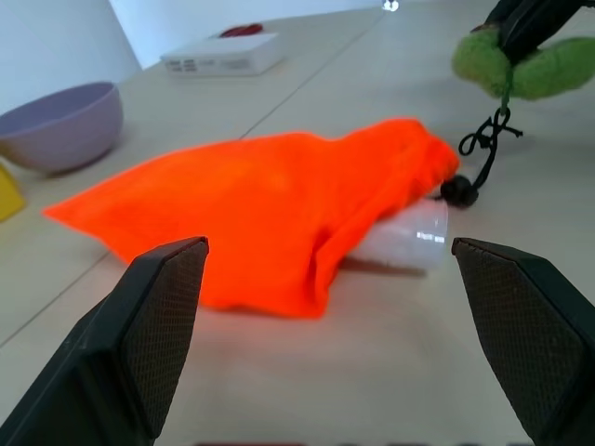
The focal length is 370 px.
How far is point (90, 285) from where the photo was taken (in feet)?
0.745

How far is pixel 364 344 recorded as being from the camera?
0.155 m

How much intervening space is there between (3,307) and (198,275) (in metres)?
0.217

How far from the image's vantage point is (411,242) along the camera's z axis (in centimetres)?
16.2

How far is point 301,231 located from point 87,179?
281 mm

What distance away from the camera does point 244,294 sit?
0.530 feet

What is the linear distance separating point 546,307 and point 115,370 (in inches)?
2.96

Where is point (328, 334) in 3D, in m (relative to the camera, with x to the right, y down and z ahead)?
(0.013, 0.049, 0.162)

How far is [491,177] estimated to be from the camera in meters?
0.220

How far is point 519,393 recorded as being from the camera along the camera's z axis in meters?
0.074

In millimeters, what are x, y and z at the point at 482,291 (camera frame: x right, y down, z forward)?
(45, 16, 89)

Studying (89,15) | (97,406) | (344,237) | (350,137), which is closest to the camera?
(97,406)

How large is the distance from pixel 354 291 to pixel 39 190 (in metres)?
0.343

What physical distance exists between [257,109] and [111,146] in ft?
0.522

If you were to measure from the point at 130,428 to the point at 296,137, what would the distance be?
17.6 cm

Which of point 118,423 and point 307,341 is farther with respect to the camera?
point 307,341

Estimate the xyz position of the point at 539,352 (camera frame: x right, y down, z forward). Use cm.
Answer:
(4.5, 2.4, 6.7)

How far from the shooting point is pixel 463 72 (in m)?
0.210

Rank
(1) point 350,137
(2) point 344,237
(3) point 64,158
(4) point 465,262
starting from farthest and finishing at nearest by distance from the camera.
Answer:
1. (3) point 64,158
2. (1) point 350,137
3. (2) point 344,237
4. (4) point 465,262

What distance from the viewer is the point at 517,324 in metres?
0.074

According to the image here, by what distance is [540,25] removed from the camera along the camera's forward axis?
7.38 inches

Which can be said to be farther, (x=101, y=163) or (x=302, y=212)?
(x=101, y=163)

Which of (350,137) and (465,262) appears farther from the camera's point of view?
(350,137)
